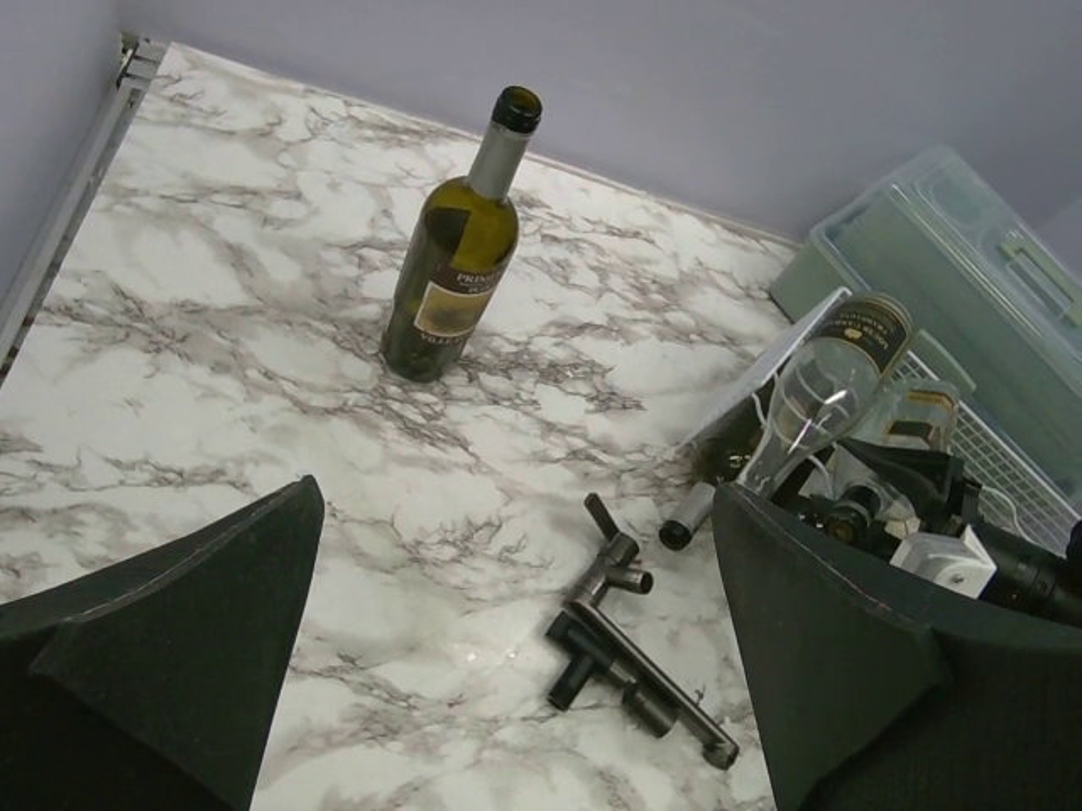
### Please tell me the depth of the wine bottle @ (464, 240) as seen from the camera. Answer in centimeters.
47 centimeters

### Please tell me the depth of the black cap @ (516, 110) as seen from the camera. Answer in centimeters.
40 centimeters

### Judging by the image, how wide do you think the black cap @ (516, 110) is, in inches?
1 inch

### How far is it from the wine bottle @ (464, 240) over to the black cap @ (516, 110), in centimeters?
10 centimeters

